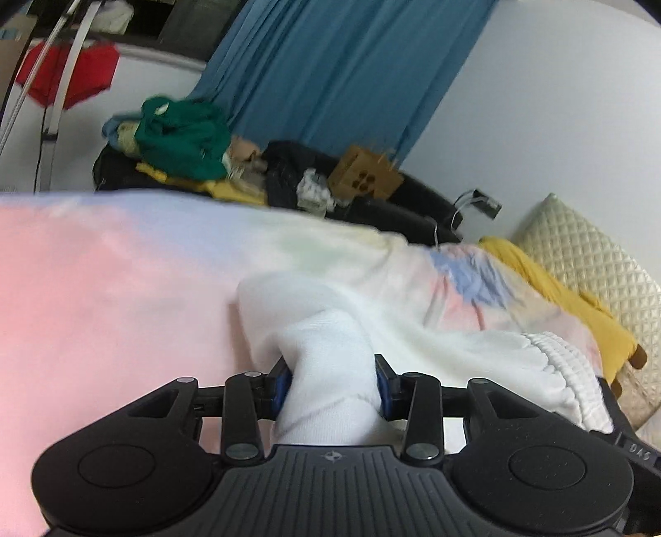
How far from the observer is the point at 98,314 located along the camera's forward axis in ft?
0.681

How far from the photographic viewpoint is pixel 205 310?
283 mm

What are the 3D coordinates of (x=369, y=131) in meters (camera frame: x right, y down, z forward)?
(0.201, -0.943, 1.684)

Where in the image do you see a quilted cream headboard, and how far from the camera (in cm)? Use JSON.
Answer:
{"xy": [578, 252], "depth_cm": 108.5}

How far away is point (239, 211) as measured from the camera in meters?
0.452

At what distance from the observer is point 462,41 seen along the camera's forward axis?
1466 mm

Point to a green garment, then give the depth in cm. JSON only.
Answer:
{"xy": [182, 140], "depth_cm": 94.8}

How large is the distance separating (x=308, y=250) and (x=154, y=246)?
9.28 inches

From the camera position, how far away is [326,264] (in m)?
0.476

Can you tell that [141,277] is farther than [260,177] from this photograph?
No

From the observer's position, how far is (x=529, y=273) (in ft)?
3.570

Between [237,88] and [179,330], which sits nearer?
[179,330]

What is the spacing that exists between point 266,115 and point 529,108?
1.476 m

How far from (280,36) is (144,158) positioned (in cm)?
87.3

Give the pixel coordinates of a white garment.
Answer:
(413,326)

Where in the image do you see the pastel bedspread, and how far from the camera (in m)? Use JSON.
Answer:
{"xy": [103, 289], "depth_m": 0.227}

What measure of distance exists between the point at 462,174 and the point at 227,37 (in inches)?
57.71

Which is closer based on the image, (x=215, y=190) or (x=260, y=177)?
(x=215, y=190)

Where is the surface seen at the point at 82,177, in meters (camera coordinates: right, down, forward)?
(-1.293, -0.562, 1.087)

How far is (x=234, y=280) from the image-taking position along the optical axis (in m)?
0.338

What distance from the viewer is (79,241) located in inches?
9.34

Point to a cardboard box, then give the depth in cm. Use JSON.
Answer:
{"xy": [368, 177], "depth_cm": 163.3}

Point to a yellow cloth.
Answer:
(558, 297)
